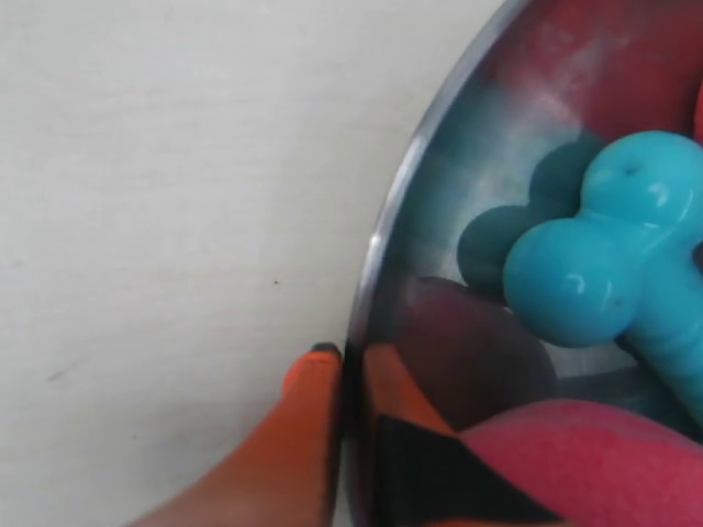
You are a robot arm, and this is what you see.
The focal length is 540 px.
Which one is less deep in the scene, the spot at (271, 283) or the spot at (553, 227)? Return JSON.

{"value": "spot at (553, 227)"}

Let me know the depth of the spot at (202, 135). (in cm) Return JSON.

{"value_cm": 14.9}

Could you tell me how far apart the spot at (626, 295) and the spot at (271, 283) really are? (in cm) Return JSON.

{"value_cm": 8.8}

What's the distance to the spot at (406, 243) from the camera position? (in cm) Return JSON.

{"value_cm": 13.0}

